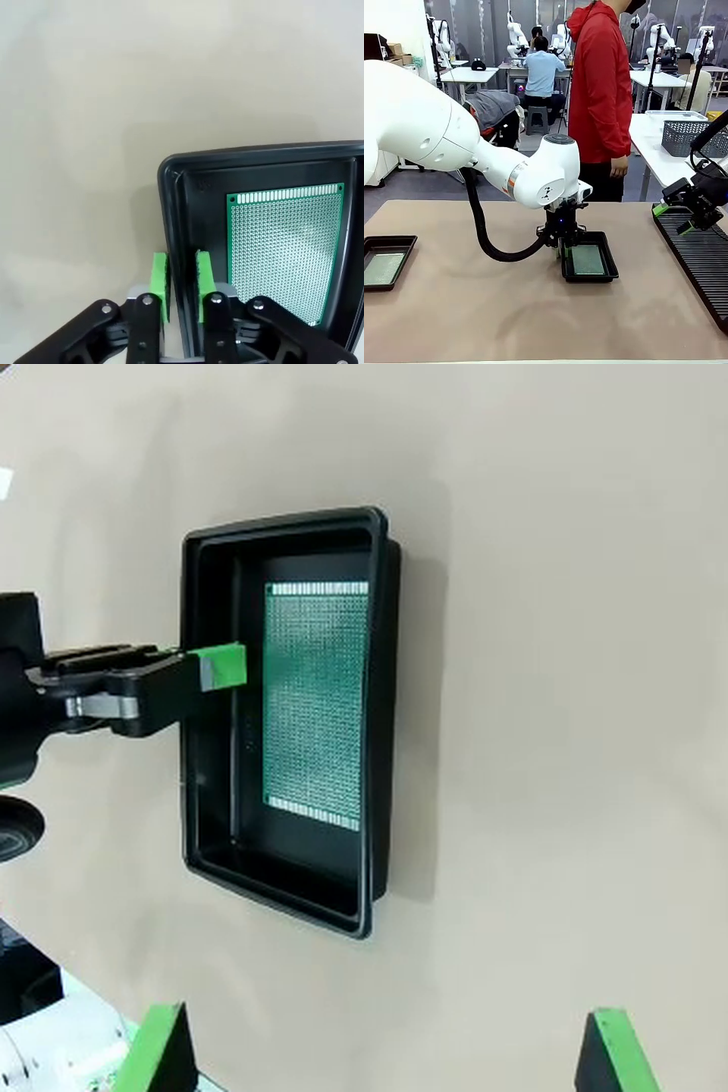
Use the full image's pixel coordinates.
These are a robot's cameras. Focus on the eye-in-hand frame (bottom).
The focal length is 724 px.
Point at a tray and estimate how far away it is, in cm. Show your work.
Location: (285, 876)
Endpoints: (277, 903), (293, 515)
Apparent size = √((293 − 277)² + (903 − 515)²) = 388 px
Actual size ≈ 18.9 cm
Depth = focal length × actual size / apparent size = 724 × 18.9 / 388 = 35.3 cm
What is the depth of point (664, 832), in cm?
25.4
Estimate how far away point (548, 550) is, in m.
0.262
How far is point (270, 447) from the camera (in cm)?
34.6
